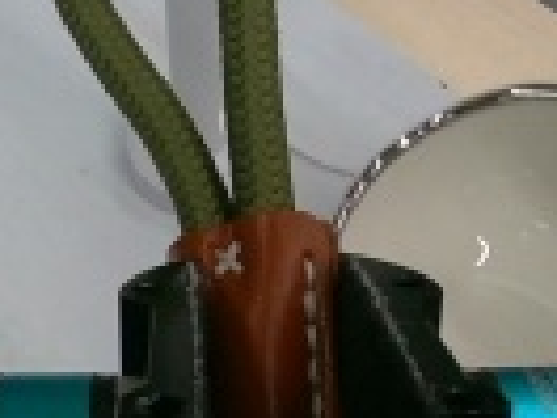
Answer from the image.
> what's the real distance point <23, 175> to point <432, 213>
Roughly 17.0 centimetres.
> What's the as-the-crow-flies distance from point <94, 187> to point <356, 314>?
Roughly 28.8 centimetres.
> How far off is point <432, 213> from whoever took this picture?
Roughly 30.2 centimetres.
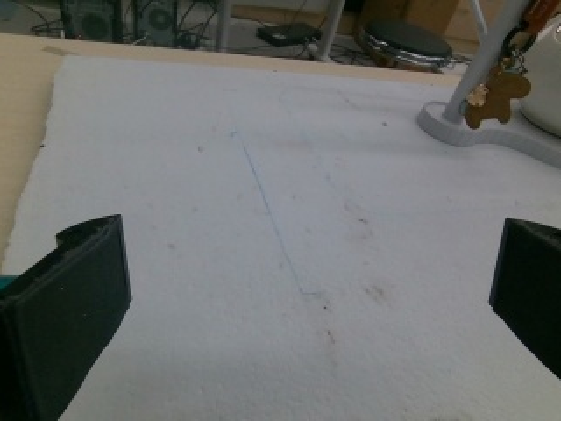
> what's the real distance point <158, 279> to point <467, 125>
Roughly 30.2 centimetres.
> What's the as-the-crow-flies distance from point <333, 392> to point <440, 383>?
Roughly 5.4 centimetres.
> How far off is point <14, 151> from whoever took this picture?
Roughly 25.3 centimetres.
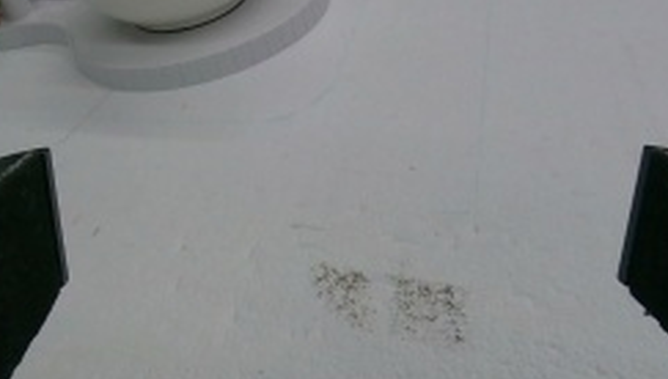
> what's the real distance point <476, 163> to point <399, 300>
Roughly 7.1 centimetres.
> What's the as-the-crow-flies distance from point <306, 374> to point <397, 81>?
Roughly 15.6 centimetres.
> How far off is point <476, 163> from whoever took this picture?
Roughly 23.9 centimetres.
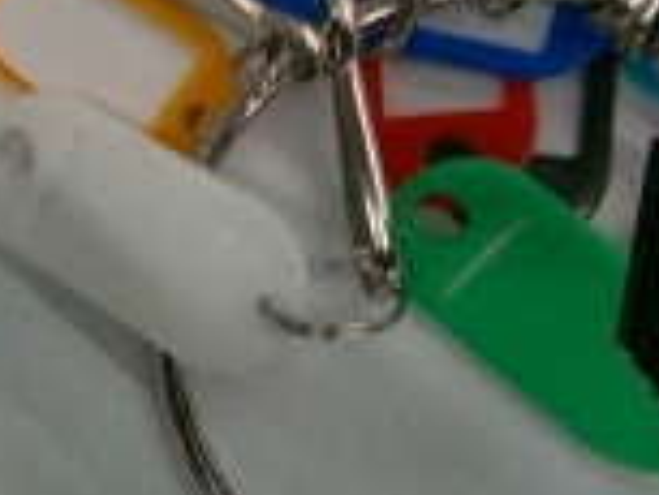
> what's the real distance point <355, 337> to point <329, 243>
Roughly 1.6 centimetres.
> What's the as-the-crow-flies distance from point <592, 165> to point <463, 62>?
Roughly 2.1 centimetres.
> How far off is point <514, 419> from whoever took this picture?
Roughly 12.8 centimetres.
